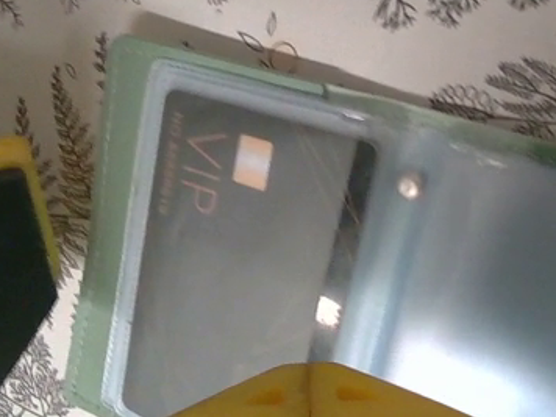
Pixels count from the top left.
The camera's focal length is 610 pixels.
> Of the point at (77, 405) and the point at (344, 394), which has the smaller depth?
point at (344, 394)
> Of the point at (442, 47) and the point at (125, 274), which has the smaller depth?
point at (442, 47)
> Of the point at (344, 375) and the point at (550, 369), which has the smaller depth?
point at (344, 375)
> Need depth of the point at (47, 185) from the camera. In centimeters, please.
18.2
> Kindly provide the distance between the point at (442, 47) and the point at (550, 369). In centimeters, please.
6.6
